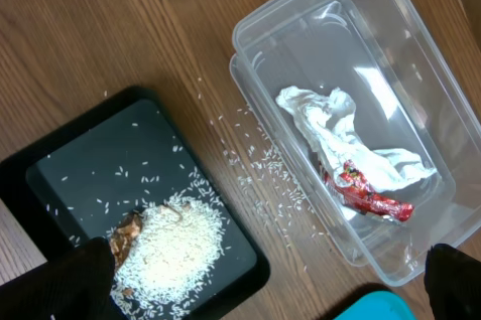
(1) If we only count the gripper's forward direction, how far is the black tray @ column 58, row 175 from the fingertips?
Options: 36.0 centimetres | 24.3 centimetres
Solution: 24.3 centimetres
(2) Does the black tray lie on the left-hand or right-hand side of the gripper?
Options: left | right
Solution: left
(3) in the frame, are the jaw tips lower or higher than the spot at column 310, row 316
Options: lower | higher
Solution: higher
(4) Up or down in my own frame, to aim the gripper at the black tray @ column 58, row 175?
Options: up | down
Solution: down
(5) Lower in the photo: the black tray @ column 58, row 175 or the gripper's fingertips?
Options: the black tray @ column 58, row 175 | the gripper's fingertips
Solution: the gripper's fingertips
